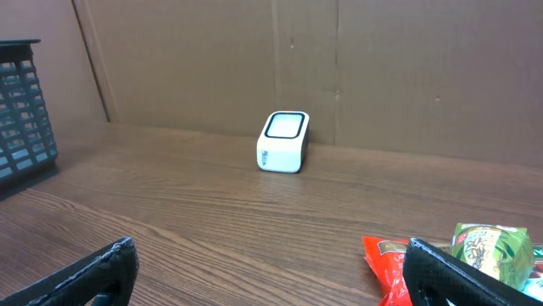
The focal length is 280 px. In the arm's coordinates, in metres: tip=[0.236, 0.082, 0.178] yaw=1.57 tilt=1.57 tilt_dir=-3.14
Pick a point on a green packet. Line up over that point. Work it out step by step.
Green packet: at (493, 247)
Spot straight below the gripper: below the picture
Gap right in the picture ≈ 0.170 m
Gap up in the picture ≈ 0.094 m
Picture right, in the arm's axes = (cos(yaw), sin(yaw)) = (cos(1.57), sin(1.57)) = (0.001, 1.000)
Picture up, in the arm's axes = (-sin(yaw), cos(yaw)) = (-1.000, 0.001)
Move = gap right × picture right + gap up × picture up = 0.170 × (0.001, 1.000) + 0.094 × (-1.000, 0.001) = (-0.094, 0.170) m
Goal = tip + move = (0.236, 0.082) + (-0.094, 0.170) = (0.142, 0.252) m
Distance to move = √((-0.094)² + 0.170²) = 0.194 m
Lined up already (within 0.02 m)? 0.194 ≥ 0.02, so no
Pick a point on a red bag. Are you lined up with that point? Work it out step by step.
Red bag: at (385, 251)
Spot straight below the gripper: below the picture
Gap right in the picture ≈ 0.111 m
Gap up in the picture ≈ 0.148 m
Picture right, in the arm's axes = (cos(yaw), sin(yaw)) = (cos(1.57), sin(1.57)) = (0.001, 1.000)
Picture up, in the arm's axes = (-sin(yaw), cos(yaw)) = (-1.000, 0.001)
Move = gap right × picture right + gap up × picture up = 0.111 × (0.001, 1.000) + 0.148 × (-1.000, 0.001) = (-0.148, 0.111) m
Goal = tip + move = (0.236, 0.082) + (-0.148, 0.111) = (0.088, 0.193) m
Distance to move = √((-0.148)² + 0.111²) = 0.185 m
Lined up (within 0.02 m)? 0.185 ≥ 0.02, so no
